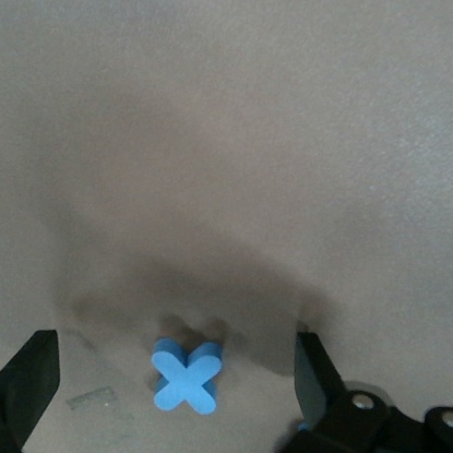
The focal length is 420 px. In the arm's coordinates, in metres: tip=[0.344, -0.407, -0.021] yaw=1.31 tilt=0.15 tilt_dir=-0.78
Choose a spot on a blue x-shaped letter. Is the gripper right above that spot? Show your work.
Blue x-shaped letter: at (186, 377)
Where the gripper would land: (176, 357)
Gap right in the picture ≈ 0.006 m
Gap up in the picture ≈ 0.006 m, after correcting for the viewing angle (in raw pixels, the point is below the landing spot)
Picture right, in the arm's axes = (cos(yaw), sin(yaw)) = (cos(1.31), sin(1.31)) = (0.258, 0.966)
Picture up, in the arm's axes = (-sin(yaw), cos(yaw)) = (-0.966, 0.258)
Move = gap right × picture right + gap up × picture up = 0.006 × (0.258, 0.966) + 0.006 × (-0.966, 0.258) = (-0.004, 0.007) m
Goal = tip + move = (0.344, -0.407) + (-0.004, 0.007) = (0.340, -0.400) m
Length of the move = √((-0.004)² + 0.007²) = 0.008 m
Lined up (within 0.02 m)? 0.008 < 0.02, so yes
